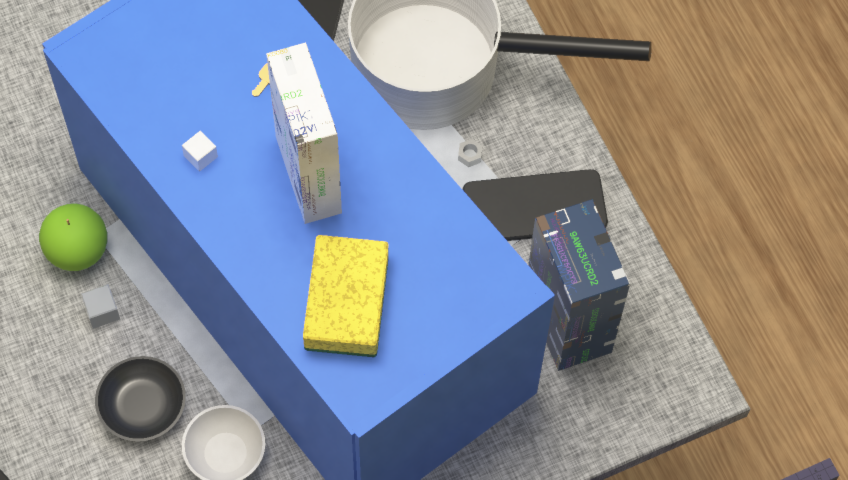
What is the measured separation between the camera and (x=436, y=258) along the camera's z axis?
197.0cm

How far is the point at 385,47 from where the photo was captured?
2367mm

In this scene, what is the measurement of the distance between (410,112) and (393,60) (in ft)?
0.32

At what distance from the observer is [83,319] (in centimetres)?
222.9

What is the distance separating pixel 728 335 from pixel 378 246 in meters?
1.35

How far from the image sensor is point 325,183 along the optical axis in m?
1.92

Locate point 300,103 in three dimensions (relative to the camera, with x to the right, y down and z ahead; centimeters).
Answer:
(-11.1, -12.3, 184.8)

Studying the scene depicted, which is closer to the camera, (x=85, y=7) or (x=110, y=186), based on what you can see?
(x=110, y=186)

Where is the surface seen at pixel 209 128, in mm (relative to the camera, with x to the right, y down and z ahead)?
(-212, -110, 2025)

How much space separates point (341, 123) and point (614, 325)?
365 millimetres

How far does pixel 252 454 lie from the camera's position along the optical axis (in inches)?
84.87

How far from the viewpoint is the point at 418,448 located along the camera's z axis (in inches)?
81.04

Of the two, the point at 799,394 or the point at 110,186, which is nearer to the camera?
the point at 110,186

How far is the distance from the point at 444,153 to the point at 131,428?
1.537 ft

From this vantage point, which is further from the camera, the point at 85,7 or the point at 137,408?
the point at 85,7

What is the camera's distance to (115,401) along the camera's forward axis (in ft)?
7.17

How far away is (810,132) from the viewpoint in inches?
130.82
